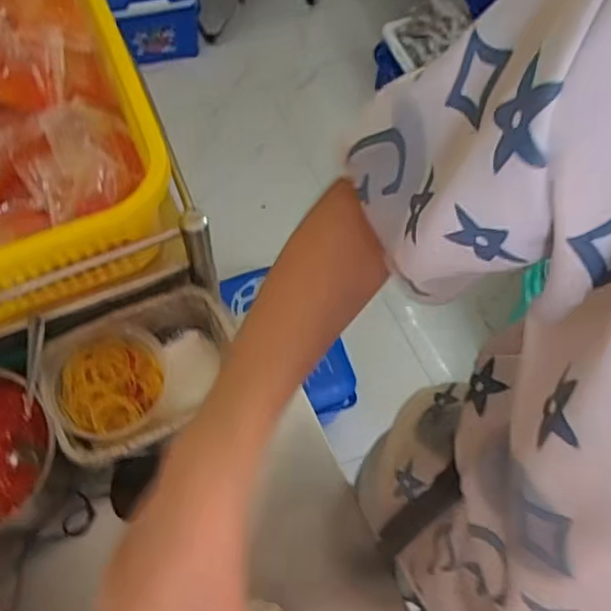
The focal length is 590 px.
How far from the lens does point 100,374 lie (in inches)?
21.29

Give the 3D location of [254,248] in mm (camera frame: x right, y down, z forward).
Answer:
(-176, -179, 1973)

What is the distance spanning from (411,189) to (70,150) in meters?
0.33

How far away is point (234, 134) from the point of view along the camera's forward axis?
1913 millimetres

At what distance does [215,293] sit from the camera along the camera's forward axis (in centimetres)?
57.2

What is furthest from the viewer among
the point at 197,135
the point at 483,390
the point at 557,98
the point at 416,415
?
the point at 197,135

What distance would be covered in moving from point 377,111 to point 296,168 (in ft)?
1.07

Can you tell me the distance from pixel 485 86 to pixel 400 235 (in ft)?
0.26

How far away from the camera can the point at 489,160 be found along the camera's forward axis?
21.1 centimetres

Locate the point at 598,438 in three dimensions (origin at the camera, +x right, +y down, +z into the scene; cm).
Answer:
(9.5, 4.5, 19.9)

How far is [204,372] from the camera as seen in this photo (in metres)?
0.56

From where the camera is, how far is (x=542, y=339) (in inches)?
9.59

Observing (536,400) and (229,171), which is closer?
(536,400)

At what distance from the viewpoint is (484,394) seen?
0.36 metres

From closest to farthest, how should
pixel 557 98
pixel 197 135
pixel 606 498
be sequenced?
pixel 557 98 < pixel 606 498 < pixel 197 135

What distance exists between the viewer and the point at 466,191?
0.744 feet

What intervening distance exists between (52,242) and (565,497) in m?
0.41

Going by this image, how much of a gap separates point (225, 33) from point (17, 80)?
61.01 inches

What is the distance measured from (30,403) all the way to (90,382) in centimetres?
6.4

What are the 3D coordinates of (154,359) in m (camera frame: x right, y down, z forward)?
(-0.147, 0.053, 0.554)

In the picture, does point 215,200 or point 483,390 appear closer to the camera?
point 483,390

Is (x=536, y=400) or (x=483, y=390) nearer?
(x=536, y=400)

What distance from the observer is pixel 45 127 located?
513 mm
